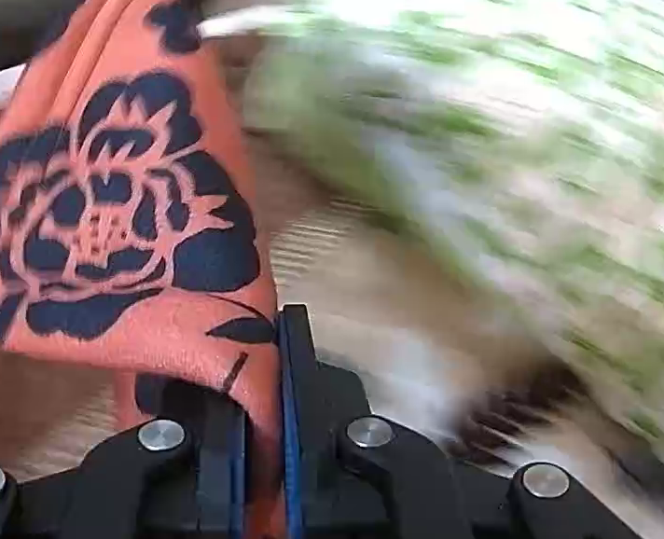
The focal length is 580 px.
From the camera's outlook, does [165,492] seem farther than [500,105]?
No

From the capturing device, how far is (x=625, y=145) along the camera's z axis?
0.922 feet

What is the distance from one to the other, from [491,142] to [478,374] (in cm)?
13.7

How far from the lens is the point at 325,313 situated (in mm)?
285

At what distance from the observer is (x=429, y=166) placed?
28.9 centimetres

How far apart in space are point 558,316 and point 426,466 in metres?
0.273

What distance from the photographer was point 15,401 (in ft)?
0.573

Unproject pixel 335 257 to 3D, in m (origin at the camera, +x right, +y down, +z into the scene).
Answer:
(0.002, -0.006, 0.305)

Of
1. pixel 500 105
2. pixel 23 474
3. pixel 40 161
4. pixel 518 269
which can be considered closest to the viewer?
pixel 40 161

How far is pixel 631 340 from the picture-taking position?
0.312m

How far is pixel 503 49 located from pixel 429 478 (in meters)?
0.255

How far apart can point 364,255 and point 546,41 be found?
0.156 m

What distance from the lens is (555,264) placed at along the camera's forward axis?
0.974 ft

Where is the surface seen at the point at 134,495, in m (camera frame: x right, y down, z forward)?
(-0.023, 0.029, 0.064)

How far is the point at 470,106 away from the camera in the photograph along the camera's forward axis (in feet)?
0.874

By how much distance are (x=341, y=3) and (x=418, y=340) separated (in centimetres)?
18.3

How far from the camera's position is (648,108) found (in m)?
0.289

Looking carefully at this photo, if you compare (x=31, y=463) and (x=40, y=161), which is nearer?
(x=40, y=161)

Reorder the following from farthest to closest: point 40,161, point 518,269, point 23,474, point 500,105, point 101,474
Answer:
point 518,269
point 500,105
point 23,474
point 40,161
point 101,474

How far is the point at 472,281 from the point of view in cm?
33.9

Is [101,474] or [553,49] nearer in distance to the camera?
[101,474]

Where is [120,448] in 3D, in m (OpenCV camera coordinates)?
(-0.028, 0.025, 0.072)

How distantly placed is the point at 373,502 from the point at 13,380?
6.21 inches
